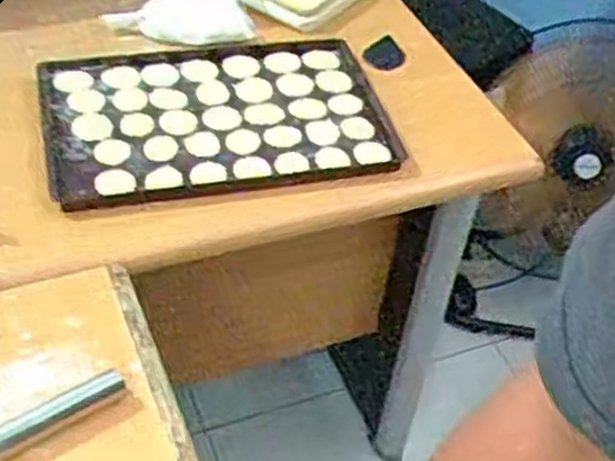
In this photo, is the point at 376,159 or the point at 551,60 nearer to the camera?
the point at 376,159

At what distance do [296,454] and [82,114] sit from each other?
31.30 inches

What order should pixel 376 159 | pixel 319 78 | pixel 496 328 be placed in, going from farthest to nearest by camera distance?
pixel 496 328, pixel 319 78, pixel 376 159

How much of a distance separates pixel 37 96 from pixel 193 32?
0.214 metres

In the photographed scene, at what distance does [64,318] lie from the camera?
760 millimetres

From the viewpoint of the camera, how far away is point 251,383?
4.811 feet

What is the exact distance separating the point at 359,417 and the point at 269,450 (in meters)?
0.165

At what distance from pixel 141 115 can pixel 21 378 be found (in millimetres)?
346

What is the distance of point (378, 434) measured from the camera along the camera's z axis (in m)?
1.532

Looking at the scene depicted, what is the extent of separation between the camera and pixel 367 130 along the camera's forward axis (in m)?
0.973

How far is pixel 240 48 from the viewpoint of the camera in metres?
1.054

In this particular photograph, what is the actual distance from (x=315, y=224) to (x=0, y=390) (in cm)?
33.4

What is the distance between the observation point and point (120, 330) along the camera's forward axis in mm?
756

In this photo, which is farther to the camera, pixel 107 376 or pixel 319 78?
pixel 319 78

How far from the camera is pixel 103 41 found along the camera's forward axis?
1039 millimetres

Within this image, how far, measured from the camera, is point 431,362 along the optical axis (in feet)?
5.161

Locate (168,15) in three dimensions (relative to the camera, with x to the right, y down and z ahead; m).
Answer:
(-0.169, -0.261, 1.056)

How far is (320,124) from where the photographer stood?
38.10 inches

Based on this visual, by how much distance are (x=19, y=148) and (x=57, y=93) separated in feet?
0.298

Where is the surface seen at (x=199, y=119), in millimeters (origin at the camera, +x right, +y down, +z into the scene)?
(-119, -122, 959)

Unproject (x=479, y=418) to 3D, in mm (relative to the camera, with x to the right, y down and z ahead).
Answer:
(79, 86, 400)

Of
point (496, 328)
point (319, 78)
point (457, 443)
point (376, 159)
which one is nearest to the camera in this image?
point (457, 443)

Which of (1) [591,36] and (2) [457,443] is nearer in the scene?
(2) [457,443]
